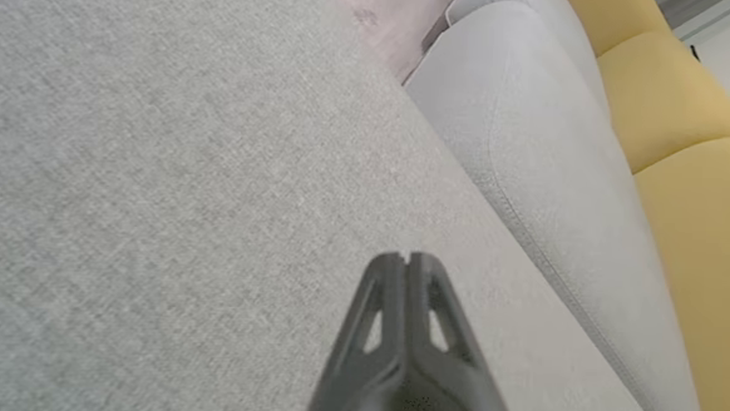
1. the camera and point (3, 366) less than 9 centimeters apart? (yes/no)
No.
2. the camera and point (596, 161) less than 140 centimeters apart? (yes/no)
Yes.
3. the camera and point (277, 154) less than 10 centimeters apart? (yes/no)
No.
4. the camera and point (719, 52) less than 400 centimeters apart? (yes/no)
Yes.
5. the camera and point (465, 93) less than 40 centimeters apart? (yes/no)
No.
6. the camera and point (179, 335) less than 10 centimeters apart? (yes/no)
No.
